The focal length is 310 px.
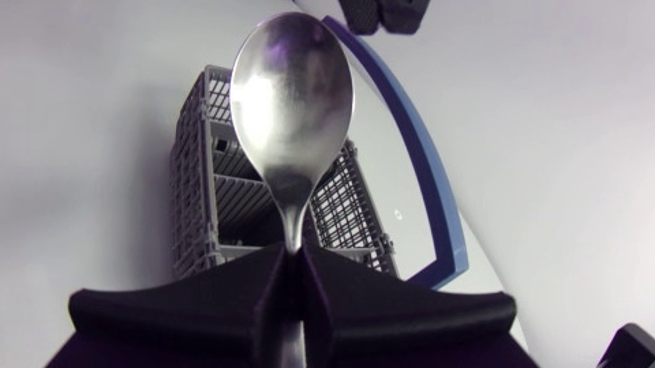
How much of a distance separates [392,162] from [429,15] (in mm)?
385

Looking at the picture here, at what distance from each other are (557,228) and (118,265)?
0.807m

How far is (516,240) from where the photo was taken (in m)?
0.649

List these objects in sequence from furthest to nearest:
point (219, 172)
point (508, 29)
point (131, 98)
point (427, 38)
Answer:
point (427, 38) > point (508, 29) > point (131, 98) > point (219, 172)

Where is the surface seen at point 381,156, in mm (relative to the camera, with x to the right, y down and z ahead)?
(106, -54, 603)

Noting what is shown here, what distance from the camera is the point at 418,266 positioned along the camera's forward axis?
479mm

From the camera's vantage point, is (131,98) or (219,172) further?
(131,98)

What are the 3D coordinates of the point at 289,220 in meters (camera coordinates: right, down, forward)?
(-0.013, 0.013, 0.109)

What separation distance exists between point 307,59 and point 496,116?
663mm

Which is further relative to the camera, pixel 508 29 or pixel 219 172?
pixel 508 29

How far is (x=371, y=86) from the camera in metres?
0.786

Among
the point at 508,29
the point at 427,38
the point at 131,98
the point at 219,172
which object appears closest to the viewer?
the point at 219,172

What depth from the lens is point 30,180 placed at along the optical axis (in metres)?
0.181

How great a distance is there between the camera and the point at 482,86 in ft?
2.054

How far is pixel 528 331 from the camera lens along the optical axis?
649mm

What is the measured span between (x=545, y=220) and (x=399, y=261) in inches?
16.91

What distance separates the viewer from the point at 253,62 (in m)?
0.106

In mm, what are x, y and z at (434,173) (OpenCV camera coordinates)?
(52, -4, 144)

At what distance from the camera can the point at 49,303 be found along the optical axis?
0.497ft

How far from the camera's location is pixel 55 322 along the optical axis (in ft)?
0.484

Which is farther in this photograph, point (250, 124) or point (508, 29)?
point (508, 29)

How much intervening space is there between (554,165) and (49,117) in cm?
86.9

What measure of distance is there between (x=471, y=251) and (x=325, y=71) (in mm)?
658
